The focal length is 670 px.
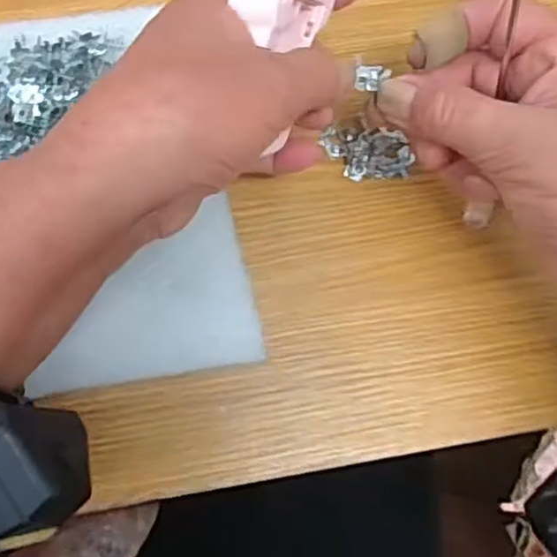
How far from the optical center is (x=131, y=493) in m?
0.30

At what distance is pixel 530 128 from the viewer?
247mm

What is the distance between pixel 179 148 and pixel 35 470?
0.326 ft

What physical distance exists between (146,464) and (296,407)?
70 millimetres

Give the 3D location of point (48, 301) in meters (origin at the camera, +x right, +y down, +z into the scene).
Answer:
(-0.074, 0.007, 0.209)

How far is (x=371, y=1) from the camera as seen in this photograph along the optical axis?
0.35 m

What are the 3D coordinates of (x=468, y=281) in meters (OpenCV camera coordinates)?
(0.086, -0.002, 0.336)

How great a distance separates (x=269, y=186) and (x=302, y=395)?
9.6 cm

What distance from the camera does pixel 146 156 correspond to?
0.650 ft

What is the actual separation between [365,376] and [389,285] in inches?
1.71

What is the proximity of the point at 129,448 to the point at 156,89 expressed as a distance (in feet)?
0.54

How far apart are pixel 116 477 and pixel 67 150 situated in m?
0.16

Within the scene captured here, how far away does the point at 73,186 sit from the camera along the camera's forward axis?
192mm

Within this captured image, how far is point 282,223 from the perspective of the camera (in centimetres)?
32.3

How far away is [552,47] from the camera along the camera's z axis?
10.14 inches

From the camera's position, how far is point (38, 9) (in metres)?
0.33

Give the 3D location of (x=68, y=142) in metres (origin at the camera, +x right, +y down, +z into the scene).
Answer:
(-0.066, -0.042, 0.197)

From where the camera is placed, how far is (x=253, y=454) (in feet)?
1.02
